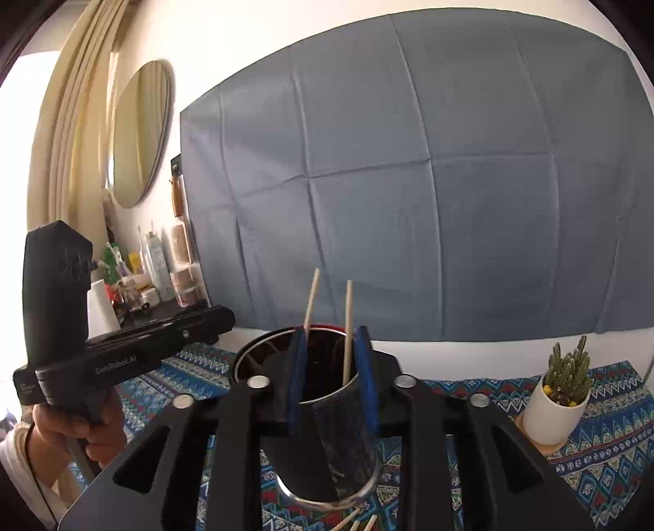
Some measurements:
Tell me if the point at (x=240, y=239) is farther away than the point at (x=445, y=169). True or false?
true
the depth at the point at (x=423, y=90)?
29.2 cm
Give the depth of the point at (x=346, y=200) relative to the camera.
39.9 cm
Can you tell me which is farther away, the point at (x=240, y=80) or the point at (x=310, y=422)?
the point at (x=240, y=80)
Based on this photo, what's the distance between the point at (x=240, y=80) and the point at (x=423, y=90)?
38.6 cm
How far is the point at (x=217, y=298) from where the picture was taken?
62.7 cm
